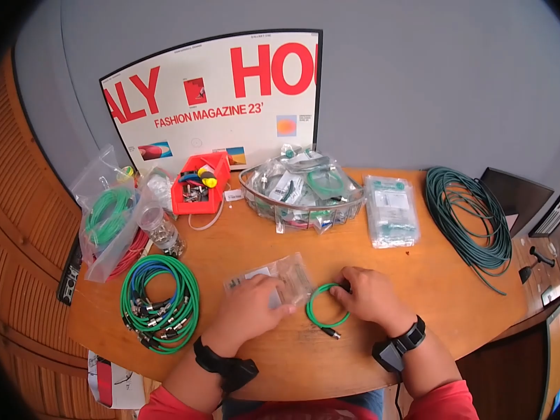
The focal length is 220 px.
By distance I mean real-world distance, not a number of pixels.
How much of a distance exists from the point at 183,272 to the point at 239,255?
0.433ft

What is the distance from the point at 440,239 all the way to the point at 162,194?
2.506ft

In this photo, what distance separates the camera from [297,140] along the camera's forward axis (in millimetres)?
564

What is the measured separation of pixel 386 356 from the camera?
9.45 inches

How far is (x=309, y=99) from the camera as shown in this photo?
0.47 metres

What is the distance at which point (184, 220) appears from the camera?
21.12 inches

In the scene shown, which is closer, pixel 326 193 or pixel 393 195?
pixel 326 193

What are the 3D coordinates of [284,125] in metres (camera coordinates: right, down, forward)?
(0.009, -0.219, 0.528)

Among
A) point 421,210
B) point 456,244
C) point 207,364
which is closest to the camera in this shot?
point 207,364

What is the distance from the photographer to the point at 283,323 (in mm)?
366

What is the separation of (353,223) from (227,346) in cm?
39.6

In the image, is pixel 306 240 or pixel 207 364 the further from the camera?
pixel 306 240

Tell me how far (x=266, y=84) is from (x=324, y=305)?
49.4cm

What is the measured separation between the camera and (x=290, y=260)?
0.45 m

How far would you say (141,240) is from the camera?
46.2cm

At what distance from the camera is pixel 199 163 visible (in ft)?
1.95

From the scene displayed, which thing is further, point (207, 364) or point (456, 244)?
point (456, 244)

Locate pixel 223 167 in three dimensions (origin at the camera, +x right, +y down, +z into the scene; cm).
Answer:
(-15.1, -11.3, 55.2)

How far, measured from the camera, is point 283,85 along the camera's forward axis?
441 millimetres

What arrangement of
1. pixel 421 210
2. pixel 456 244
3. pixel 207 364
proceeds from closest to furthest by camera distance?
pixel 207 364, pixel 456 244, pixel 421 210

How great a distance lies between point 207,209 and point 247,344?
309 mm

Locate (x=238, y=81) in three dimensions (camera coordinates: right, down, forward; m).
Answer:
(-0.100, -0.298, 0.429)

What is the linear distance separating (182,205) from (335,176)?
0.39 metres
